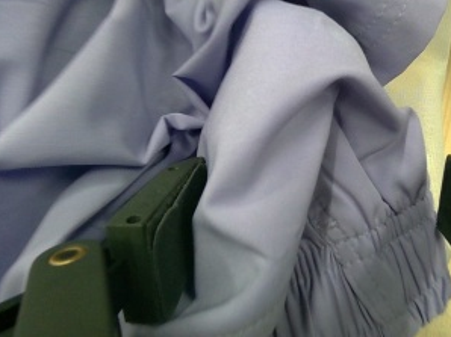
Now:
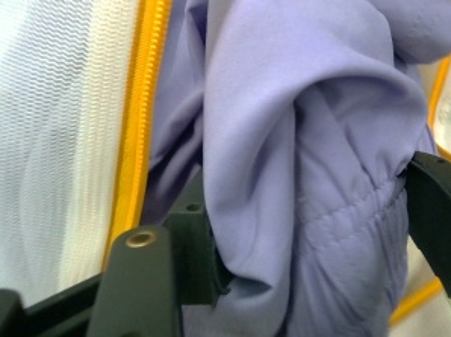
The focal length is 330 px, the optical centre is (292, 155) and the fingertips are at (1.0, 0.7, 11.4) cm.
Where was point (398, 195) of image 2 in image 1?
[191, 94]
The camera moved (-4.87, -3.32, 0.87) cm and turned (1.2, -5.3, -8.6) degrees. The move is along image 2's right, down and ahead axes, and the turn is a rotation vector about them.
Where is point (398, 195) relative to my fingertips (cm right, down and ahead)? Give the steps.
Same point in image 1: (191, 94)
Lens distortion: small
Without the rotation = (191, 94) rotated by (-1.2, 5.3, 8.6) degrees = (233, 91)
Parallax in x = 233 - 398 = -165 px
Pixels from centre = 233 - 292 = -59 px
Depth = (focal length * move right - pixels from centre * move ahead) / parallax = (330 * (-4.87) - (-59) * 0.87) / (-165) = (-1607.1 - (-51.33)) / (-165) = -1555.77 / (-165) = 9.4 cm
Right of the camera = (x - centre x) * depth / focal length = (398 - 292) * 9.4 / 330 = 3.0 cm
Down from the camera = (y - centre y) * depth / focal length = (195 - 155) * 9.4 / 330 = 1.1 cm
From the fingertips = (right, down, depth) - fingertips = (3.0, 1.1, 9.4) - (1.0, 0.7, 11.4) = (2.0, 0.4, -2.0) cm
Would the fingertips close on that exact spot? maybe
